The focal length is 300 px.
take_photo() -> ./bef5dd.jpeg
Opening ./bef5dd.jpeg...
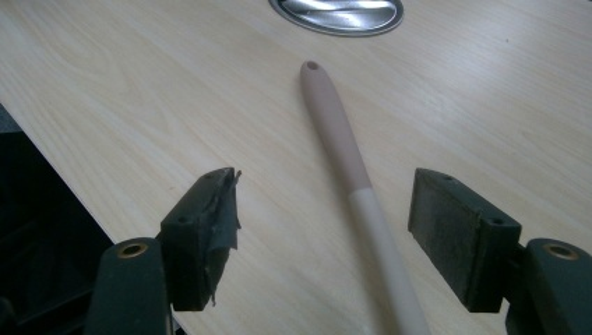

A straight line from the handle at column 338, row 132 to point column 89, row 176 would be one hundred fifty-three millimetres long.
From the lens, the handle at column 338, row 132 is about two hundred three millimetres away.
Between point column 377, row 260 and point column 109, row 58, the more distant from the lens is point column 109, row 58.
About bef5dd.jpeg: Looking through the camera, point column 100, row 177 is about one hundred seventy-five millimetres away.
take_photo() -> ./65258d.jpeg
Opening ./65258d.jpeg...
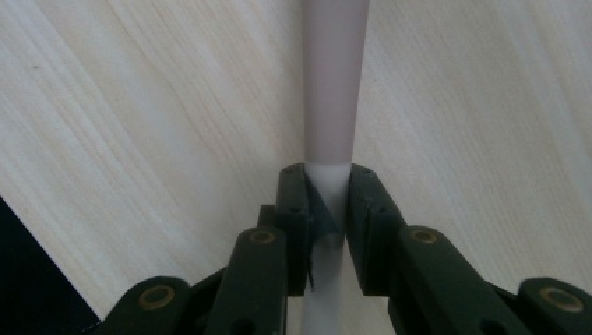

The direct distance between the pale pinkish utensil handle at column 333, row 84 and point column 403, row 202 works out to seventy millimetres.
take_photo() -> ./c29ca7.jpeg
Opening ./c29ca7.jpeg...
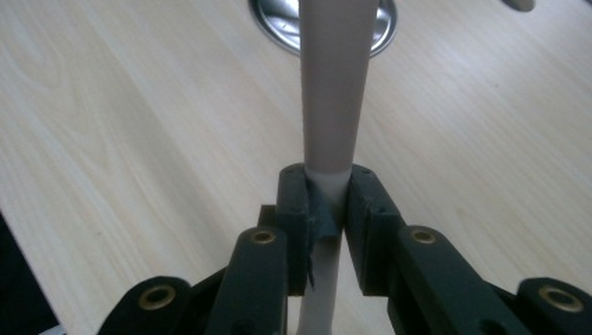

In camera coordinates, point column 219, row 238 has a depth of two hundred two millimetres.
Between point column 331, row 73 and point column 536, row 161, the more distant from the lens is point column 536, row 161.
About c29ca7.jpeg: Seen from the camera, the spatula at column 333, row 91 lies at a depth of seventy millimetres.
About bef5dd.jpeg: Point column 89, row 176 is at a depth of one hundred seventy-five millimetres.
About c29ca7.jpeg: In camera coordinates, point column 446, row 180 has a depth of two hundred forty-one millimetres.
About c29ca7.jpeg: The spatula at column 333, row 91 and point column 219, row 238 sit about one hundred fifty-nine millimetres from each other.
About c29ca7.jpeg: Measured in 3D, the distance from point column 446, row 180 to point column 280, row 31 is one hundred eighty-eight millimetres.
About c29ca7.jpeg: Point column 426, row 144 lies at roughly two hundred fifty-one millimetres from the camera.
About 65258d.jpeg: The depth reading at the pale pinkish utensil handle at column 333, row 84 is seventy-eight millimetres.
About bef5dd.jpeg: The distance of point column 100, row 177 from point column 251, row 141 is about ninety-two millimetres.
